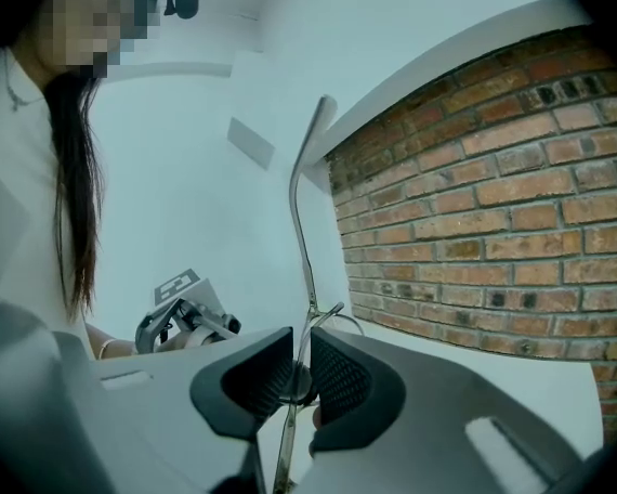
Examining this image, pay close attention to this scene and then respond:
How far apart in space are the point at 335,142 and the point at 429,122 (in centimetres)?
29.7

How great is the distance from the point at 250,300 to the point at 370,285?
1.474 ft

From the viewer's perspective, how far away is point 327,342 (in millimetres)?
86

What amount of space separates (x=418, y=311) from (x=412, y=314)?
0.02m

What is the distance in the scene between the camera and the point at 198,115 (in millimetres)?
530

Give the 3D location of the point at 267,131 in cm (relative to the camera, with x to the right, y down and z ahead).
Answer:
(-15.8, -45.5, 55.6)

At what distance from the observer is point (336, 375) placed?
0.08 meters

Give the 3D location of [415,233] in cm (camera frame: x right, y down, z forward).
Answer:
(29.7, -3.8, 40.8)

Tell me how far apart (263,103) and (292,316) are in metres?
0.91

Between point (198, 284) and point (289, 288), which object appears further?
point (289, 288)

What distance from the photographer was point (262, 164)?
24.31 inches

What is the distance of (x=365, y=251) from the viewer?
1.875ft

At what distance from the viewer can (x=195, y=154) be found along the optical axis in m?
0.53

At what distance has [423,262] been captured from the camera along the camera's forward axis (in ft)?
1.30

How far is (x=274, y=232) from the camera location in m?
0.62

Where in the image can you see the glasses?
(303, 333)

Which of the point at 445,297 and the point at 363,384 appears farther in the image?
the point at 445,297

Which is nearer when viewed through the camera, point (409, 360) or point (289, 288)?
point (409, 360)
